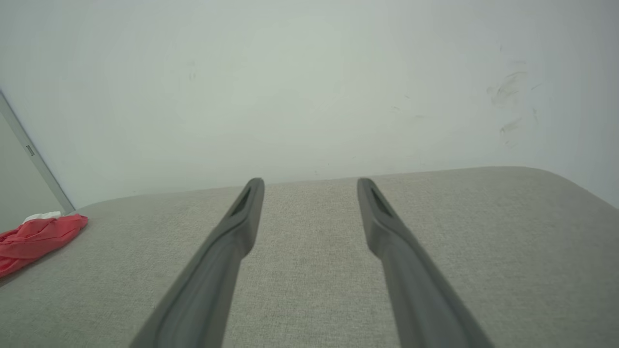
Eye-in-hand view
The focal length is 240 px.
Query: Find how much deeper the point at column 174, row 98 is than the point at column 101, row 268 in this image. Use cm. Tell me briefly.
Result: It's 30.0 centimeters deeper.
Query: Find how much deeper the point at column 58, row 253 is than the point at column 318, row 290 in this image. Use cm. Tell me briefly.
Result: It's 13.7 centimeters deeper.
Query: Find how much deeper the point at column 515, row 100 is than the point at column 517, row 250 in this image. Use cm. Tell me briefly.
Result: It's 25.7 centimeters deeper.
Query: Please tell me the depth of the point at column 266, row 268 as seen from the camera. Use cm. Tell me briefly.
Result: Estimated at 28.1 centimeters.
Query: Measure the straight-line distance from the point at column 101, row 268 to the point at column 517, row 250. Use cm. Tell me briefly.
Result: Looks like 54.4 centimeters.
